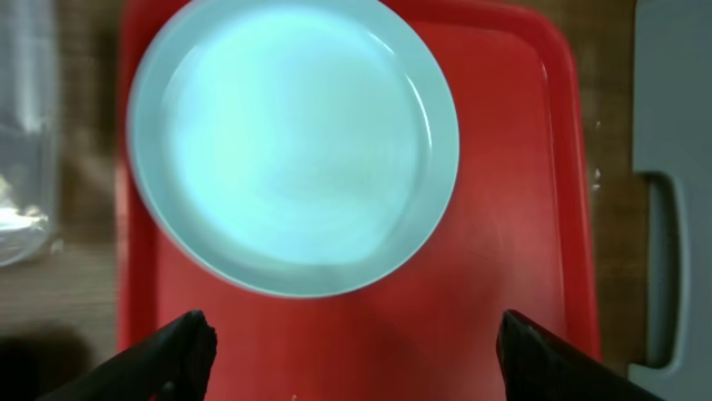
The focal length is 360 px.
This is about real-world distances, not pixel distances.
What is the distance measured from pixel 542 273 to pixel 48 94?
324 mm

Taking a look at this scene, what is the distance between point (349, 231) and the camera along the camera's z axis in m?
0.23

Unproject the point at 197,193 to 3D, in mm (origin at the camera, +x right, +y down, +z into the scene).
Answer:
(-90, -5, 204)

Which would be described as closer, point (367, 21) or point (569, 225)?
point (367, 21)

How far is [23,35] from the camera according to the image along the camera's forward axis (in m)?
0.19

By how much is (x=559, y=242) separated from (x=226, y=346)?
237 mm

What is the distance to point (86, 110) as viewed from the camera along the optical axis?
0.640 ft

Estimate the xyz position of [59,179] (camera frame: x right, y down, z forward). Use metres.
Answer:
(-0.157, -0.012, 0.189)

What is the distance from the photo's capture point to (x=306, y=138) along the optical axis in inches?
8.76

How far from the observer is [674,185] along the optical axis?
26.1 centimetres

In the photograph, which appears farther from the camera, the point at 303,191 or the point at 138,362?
the point at 303,191

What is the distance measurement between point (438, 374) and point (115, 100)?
255 mm

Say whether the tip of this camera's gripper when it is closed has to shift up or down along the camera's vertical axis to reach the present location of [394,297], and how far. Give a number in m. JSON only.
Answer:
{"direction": "down", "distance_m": 0.027}

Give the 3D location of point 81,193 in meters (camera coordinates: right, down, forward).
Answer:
(-0.147, -0.005, 0.192)

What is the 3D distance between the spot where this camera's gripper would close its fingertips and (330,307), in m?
0.13

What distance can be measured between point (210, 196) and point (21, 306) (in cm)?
10.6

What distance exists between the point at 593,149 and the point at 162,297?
1.051ft

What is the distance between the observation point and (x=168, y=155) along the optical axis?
20.1 cm

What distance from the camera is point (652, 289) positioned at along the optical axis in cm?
28.2

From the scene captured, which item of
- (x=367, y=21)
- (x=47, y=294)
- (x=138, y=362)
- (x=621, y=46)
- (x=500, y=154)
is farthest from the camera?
(x=621, y=46)

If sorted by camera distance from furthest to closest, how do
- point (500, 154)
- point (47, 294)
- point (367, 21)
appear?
1. point (500, 154)
2. point (367, 21)
3. point (47, 294)

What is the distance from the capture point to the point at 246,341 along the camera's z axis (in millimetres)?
205

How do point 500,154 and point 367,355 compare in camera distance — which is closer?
point 367,355

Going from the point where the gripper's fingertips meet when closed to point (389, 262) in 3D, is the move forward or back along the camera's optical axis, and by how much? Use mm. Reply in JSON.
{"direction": "forward", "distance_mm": 127}

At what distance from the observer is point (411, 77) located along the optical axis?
0.757 feet

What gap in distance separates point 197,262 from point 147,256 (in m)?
0.03

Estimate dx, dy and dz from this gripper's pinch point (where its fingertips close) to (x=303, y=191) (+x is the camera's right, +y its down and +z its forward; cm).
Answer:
(-3.1, -4.0, 12.4)
